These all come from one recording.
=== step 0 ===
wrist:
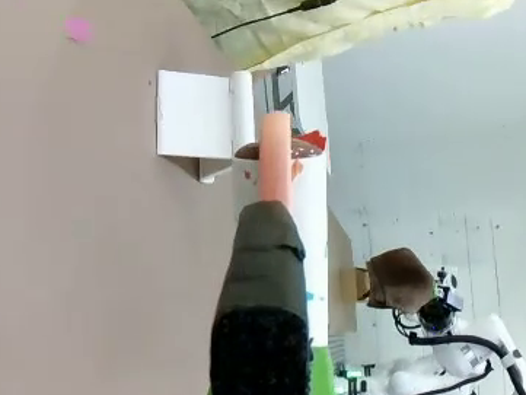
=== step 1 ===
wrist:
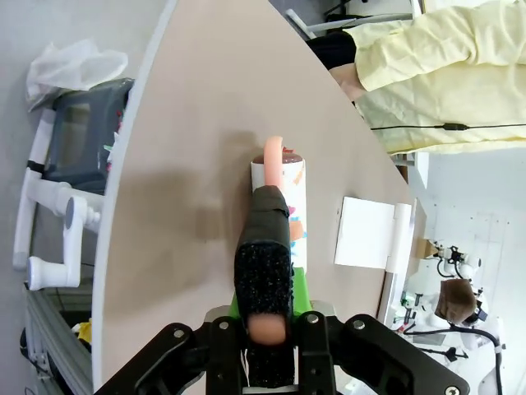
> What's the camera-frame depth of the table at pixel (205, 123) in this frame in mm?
199 mm.
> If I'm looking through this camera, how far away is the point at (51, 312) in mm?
560 mm.
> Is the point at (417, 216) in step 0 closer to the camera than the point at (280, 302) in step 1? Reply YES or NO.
NO.
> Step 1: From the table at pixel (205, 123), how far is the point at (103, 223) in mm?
97 mm.
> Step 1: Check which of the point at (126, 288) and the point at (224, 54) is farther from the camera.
The point at (224, 54).
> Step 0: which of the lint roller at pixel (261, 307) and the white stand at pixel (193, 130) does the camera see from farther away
The white stand.
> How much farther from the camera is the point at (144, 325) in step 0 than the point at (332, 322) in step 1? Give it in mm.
381 mm.
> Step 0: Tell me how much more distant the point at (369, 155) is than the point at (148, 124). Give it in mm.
3870 mm.
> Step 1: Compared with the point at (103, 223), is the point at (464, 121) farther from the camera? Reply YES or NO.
YES.
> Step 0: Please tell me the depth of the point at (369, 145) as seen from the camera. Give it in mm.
4443 mm.
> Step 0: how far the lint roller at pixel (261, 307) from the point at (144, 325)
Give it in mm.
424 mm.
